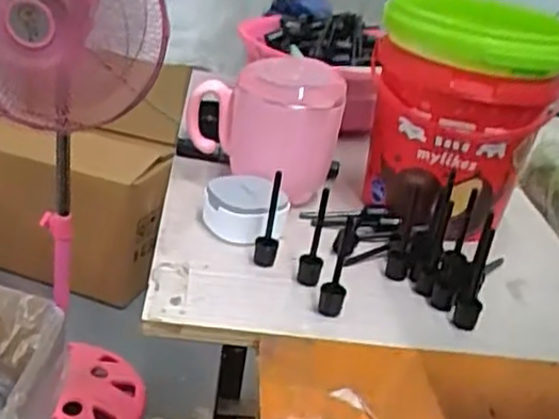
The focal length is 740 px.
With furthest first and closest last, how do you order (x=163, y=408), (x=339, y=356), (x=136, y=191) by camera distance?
(x=136, y=191)
(x=163, y=408)
(x=339, y=356)

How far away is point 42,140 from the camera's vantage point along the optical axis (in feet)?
4.587

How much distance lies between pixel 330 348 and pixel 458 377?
0.068m

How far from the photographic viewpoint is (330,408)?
14.03 inches

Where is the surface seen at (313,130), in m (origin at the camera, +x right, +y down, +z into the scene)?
(0.024, -0.056, 0.526)

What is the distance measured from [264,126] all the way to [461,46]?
0.152 meters

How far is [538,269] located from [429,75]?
0.530 ft

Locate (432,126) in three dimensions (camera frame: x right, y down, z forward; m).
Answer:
(0.105, -0.057, 0.511)

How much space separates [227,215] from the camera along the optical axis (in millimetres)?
484

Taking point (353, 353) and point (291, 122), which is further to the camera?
point (291, 122)

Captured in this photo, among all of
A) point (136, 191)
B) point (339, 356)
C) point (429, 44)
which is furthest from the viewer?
point (136, 191)

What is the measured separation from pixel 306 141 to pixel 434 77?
0.102 metres

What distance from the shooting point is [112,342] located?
152.4 cm

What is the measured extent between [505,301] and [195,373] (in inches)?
39.64

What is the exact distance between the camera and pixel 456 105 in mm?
494

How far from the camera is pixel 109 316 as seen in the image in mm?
1556

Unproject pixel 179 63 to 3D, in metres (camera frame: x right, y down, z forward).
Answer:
(-0.214, -0.314, 1.582)

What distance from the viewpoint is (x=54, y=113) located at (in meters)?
1.020

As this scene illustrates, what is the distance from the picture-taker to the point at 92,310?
1.567 metres

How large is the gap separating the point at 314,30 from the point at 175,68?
0.946m

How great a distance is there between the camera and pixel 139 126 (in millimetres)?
1565

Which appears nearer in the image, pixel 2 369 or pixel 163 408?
pixel 2 369

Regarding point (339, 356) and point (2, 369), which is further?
point (2, 369)
